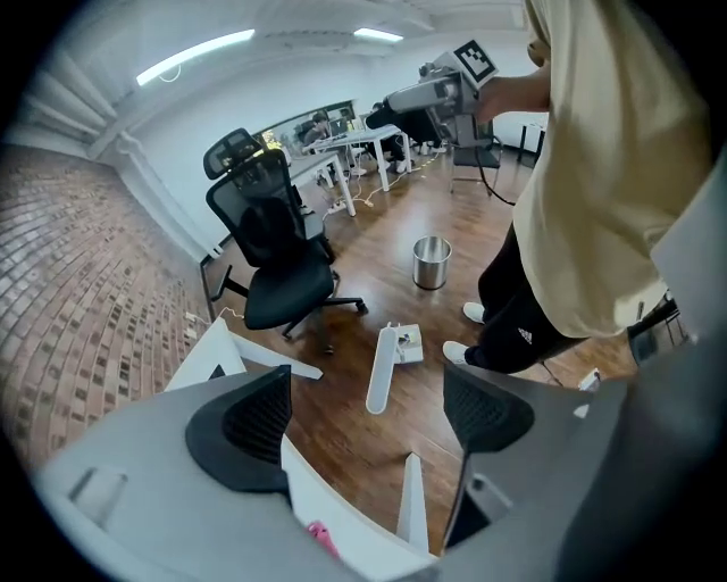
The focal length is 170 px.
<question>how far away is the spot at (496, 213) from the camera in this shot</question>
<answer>144.4 centimeters, roughly.</answer>
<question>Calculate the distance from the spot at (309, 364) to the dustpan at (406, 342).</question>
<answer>Somewhere around 64.8 centimeters.</answer>
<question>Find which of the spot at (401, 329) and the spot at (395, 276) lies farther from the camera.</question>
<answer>The more distant is the spot at (395, 276).</answer>
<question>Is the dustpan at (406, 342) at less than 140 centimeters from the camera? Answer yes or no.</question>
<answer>Yes</answer>
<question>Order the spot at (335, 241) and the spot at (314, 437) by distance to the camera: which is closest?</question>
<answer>It looks like the spot at (314, 437) is nearer.</answer>
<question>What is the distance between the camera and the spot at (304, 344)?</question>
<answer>114.8 centimeters, roughly.</answer>
